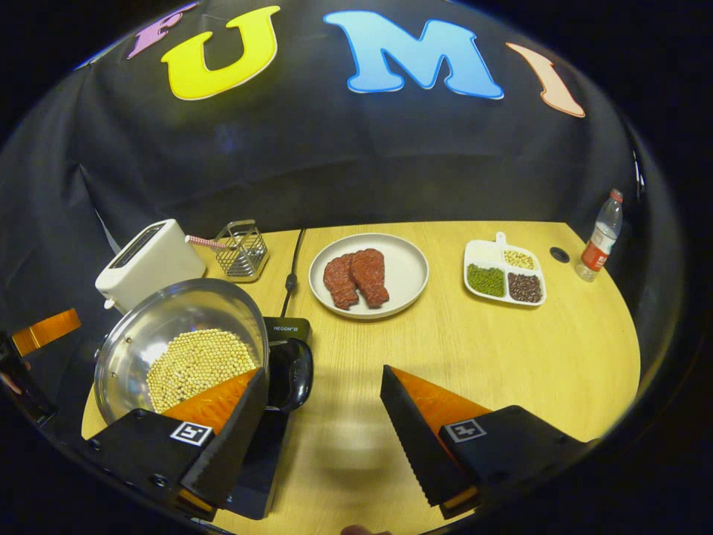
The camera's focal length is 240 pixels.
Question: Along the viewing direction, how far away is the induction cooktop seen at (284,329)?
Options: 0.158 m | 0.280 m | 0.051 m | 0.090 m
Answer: 0.280 m

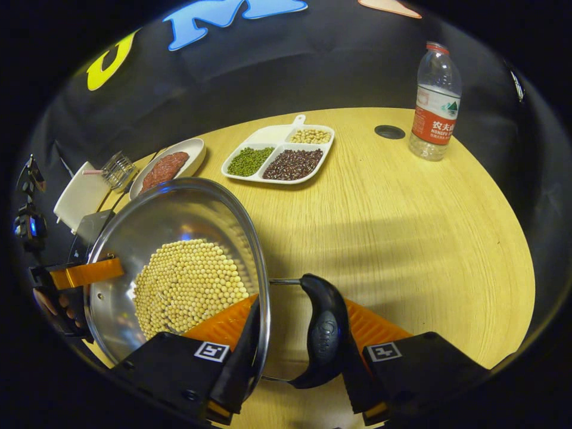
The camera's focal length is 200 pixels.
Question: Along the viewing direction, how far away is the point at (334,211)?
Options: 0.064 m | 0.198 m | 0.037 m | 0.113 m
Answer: 0.198 m

